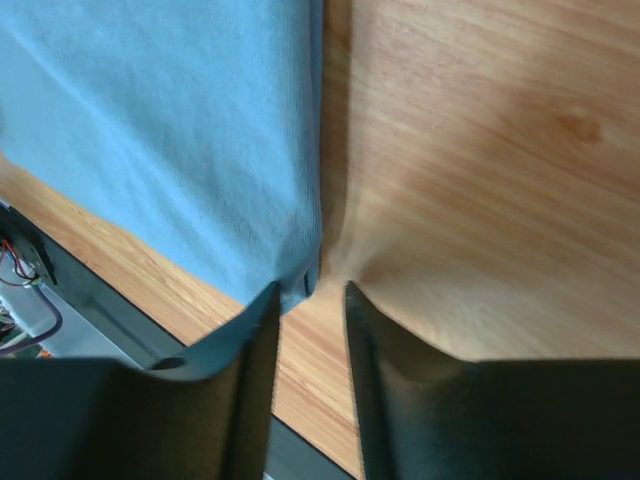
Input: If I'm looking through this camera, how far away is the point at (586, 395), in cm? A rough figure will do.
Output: About 3 centimetres.
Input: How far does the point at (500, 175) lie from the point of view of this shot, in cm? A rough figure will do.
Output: About 10 centimetres.
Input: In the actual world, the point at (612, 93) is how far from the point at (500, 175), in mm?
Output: About 28 millimetres.
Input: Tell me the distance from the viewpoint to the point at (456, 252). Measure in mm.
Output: About 118 millimetres.
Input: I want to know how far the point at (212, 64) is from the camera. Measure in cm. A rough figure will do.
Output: About 12 centimetres.
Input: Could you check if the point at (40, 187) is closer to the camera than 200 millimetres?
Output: No.
